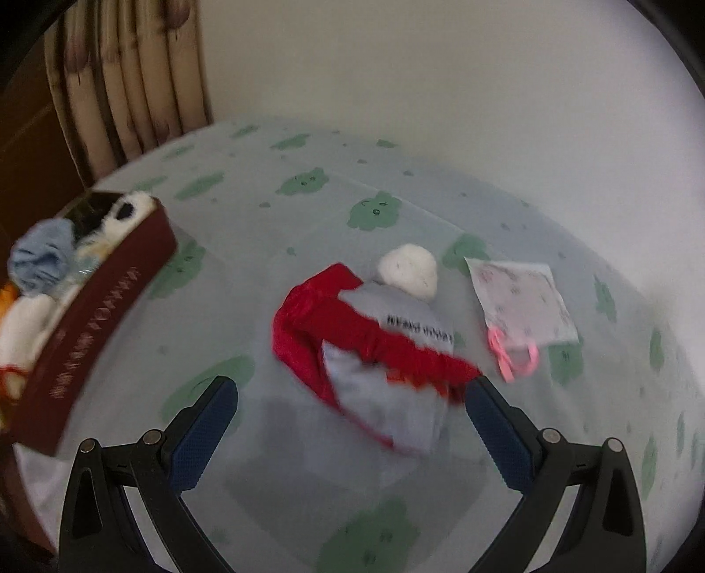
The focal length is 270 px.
From the camera's viewpoint, is the point at (456, 417) closer in than the small drawstring pouch at (524, 303)? Answer: Yes.
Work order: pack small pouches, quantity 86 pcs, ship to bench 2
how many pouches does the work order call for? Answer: 86 pcs
Estimate the distance from the camera to the green-patterned sheet at (375, 211). Answer: ~244 millimeters.
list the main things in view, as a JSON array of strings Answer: ["red and grey fabric-like item", "small white round object", "pale flat pouch with pink loop", "dark red open box with soft-looking items", "white cover with green patches", "striped curtain-like fabric", "black gripper fingers with blue pads"]
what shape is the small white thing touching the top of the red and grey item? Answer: roughly round, like a ball
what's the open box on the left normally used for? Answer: holding or storing things
